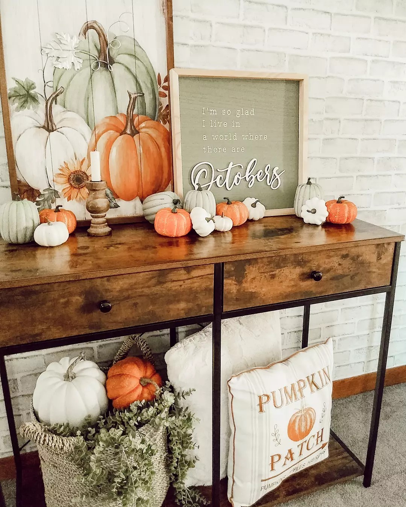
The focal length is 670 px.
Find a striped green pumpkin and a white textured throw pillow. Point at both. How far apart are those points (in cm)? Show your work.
Striped green pumpkin: pixel (306, 195), depth ≈ 171.0 cm
White textured throw pillow: pixel (198, 377), depth ≈ 162.2 cm
Offset across the image ≈ 53.0 cm
Depth offset = 171.0 - 162.2 = 8.8 cm
Total distance = √(offset across the image² + depth offset²) = √(53.0² + 8.8²) = 53.7 cm
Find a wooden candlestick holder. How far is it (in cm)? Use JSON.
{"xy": [97, 208], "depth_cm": 153.4}
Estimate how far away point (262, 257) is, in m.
1.477
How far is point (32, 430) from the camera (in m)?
1.476
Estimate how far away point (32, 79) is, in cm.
155.2
